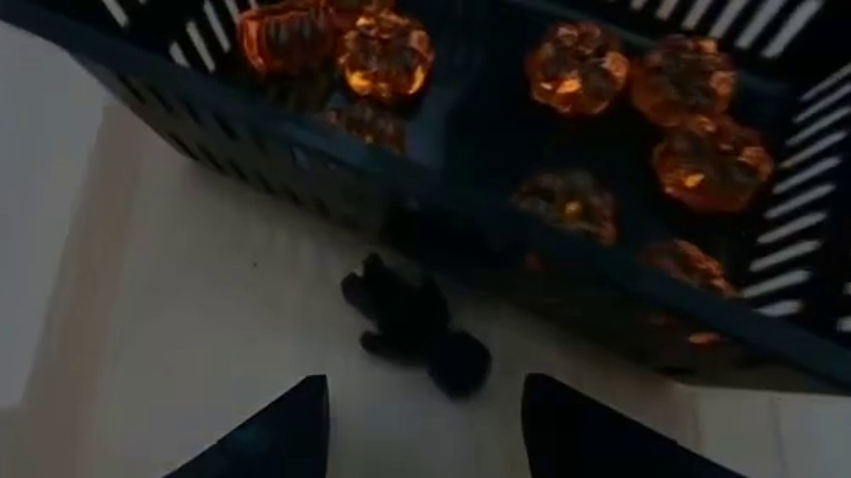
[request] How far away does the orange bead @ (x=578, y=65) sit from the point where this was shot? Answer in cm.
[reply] ~13 cm.
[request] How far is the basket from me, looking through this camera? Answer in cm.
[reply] ~12 cm.
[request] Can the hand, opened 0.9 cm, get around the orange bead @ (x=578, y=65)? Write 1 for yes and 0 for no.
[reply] 0
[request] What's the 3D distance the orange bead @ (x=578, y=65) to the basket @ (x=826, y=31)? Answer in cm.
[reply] ~5 cm.
